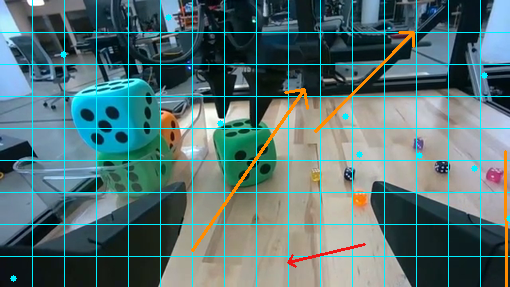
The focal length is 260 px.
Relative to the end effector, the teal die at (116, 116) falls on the left.
